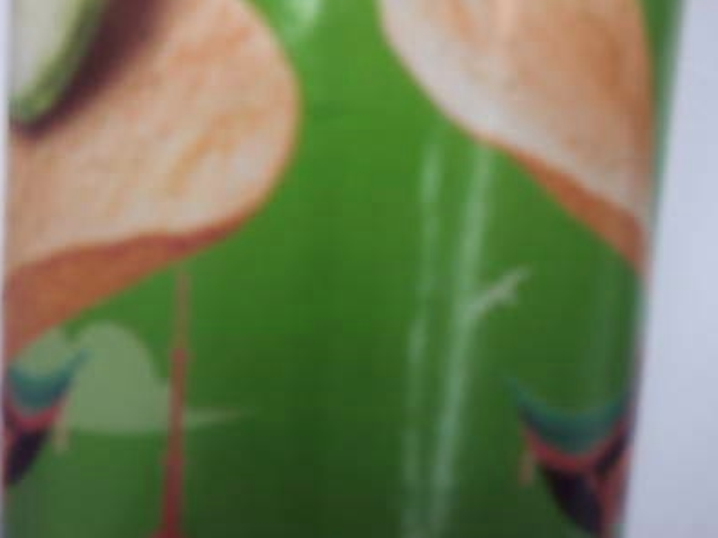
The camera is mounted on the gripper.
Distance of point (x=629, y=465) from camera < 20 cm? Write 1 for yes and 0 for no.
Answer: 0
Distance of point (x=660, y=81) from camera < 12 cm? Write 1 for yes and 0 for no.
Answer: 0
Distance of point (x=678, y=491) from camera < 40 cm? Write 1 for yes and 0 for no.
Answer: 1
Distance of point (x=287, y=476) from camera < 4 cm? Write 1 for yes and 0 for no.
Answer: 0
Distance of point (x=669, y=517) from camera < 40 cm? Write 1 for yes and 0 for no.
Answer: 1
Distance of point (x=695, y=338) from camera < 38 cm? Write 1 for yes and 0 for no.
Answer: 1
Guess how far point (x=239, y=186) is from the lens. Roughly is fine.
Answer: 6 cm
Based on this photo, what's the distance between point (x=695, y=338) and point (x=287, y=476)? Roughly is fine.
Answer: 20 cm
